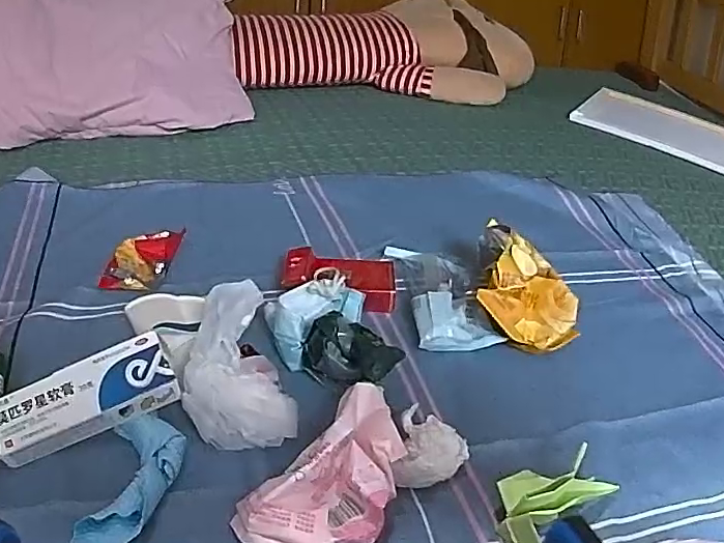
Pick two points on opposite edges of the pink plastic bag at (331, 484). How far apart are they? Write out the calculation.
Actual size ~ 6.5 cm
Edge pixels: (300, 454), (380, 532)
Size in the image = sqrt((380 - 300)**2 + (532 - 454)**2) = 112 px
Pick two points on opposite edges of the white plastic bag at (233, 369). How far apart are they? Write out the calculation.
Actual size ~ 6.0 cm
Edge pixels: (181, 386), (266, 359)
Size in the image = sqrt((266 - 181)**2 + (386 - 359)**2) = 89 px
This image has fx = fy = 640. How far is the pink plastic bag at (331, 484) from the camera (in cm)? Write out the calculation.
Depth = focal length * actual size / size in the image = 640 * 6.5 / 112 = 37.1 cm
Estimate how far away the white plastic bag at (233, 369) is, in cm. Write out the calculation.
Depth = focal length * actual size / size in the image = 640 * 6.0 / 89 = 43.1 cm
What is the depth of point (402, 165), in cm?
88.5
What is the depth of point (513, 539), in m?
0.364
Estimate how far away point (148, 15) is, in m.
1.023
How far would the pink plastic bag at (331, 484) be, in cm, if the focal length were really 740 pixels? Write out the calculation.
Depth = focal length * actual size / size in the image = 740 * 6.5 / 112 = 42.9 cm
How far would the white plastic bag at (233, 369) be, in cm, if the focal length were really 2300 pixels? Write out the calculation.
Depth = focal length * actual size / size in the image = 2300 * 6.0 / 89 = 155.1 cm
